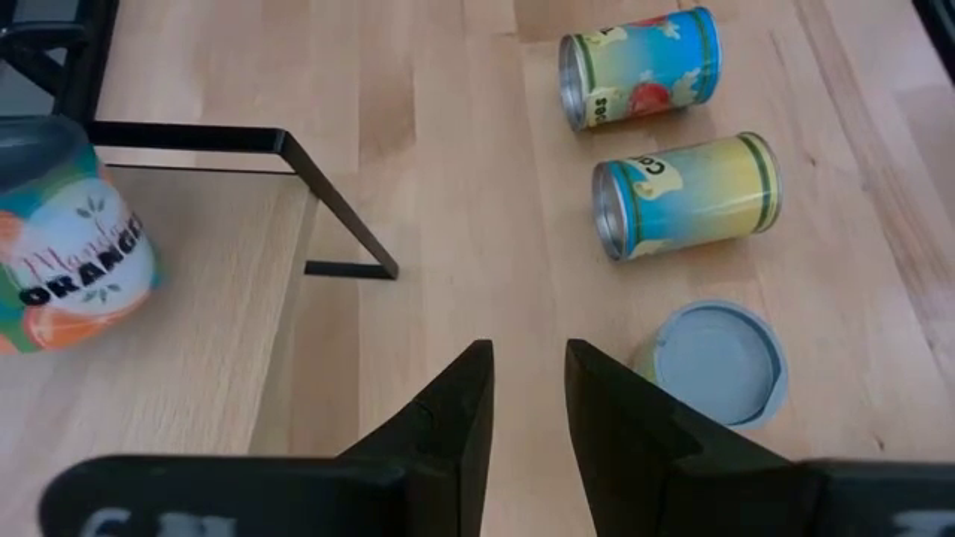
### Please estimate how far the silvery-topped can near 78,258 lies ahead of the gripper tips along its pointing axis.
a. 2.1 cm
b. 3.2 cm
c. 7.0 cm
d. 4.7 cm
d

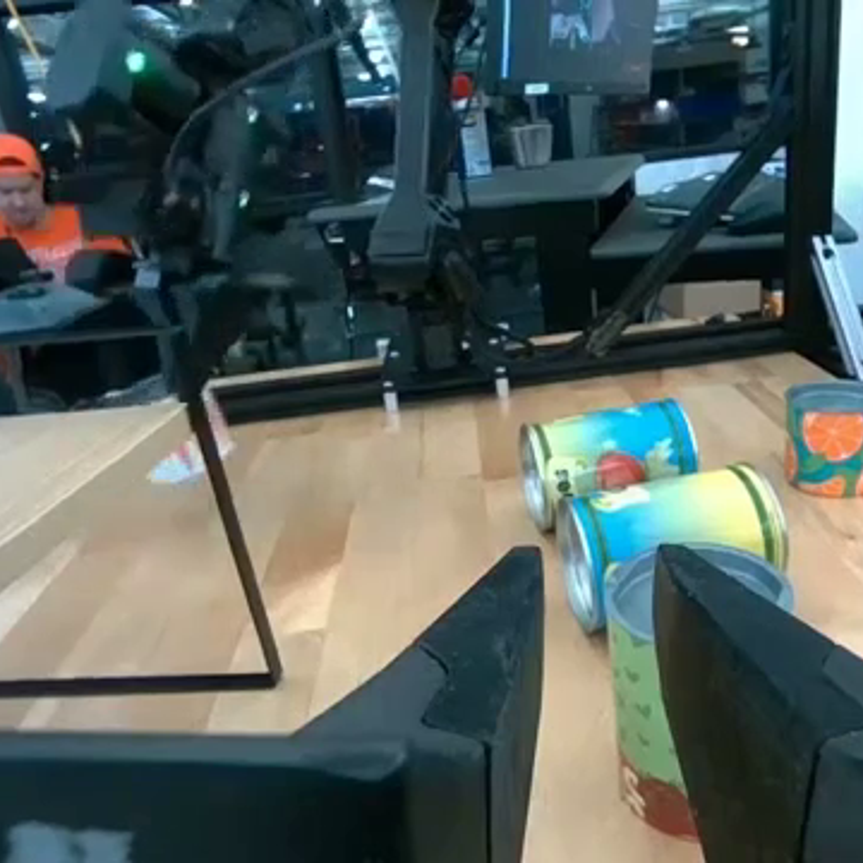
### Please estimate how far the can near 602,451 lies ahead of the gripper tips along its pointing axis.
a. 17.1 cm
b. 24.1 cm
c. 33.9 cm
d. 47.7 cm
c

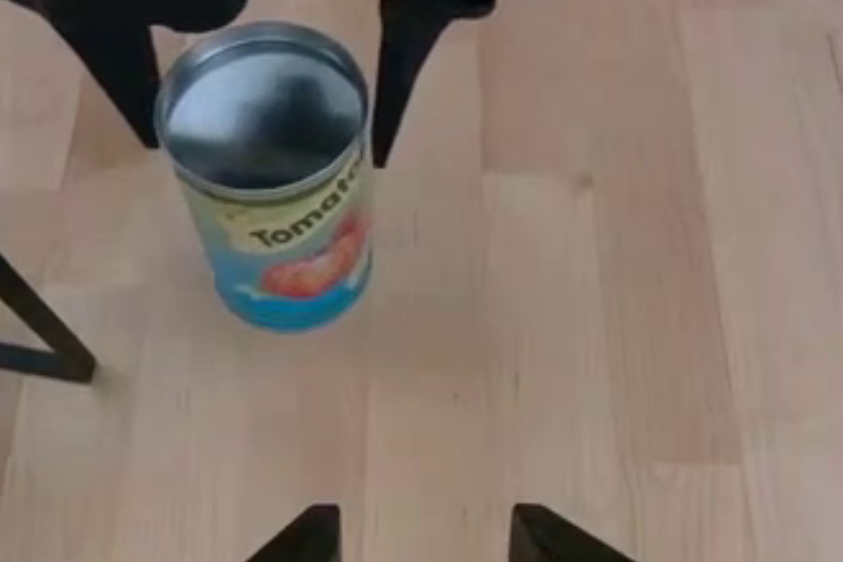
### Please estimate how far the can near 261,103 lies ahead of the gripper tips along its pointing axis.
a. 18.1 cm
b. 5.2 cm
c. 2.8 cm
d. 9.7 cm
a

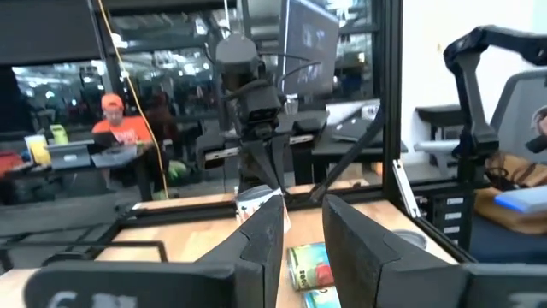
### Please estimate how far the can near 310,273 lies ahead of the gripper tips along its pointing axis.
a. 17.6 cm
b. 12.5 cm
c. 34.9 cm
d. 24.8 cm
d

